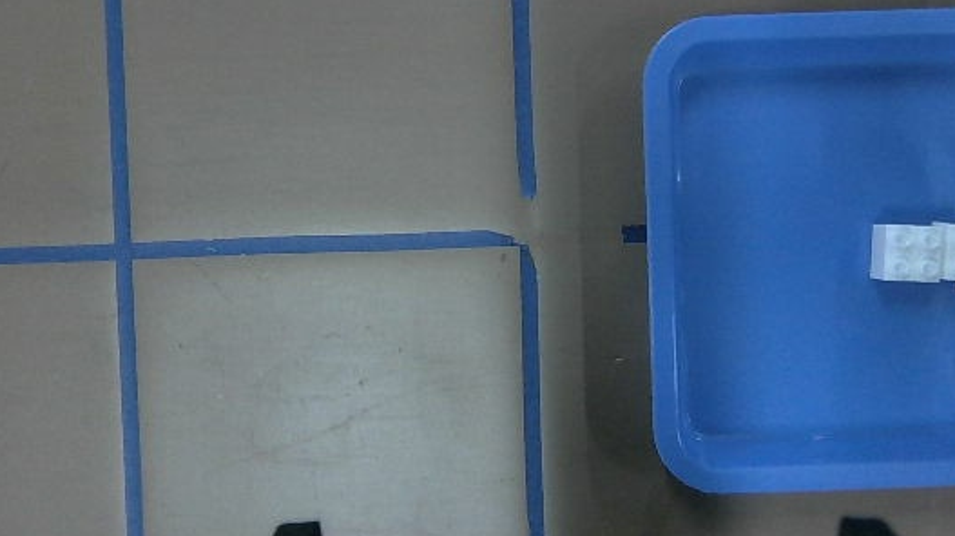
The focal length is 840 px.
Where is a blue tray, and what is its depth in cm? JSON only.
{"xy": [798, 129], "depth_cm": 49.4}
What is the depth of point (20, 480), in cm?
50.5
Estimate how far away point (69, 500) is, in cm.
50.5
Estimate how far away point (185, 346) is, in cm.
50.2
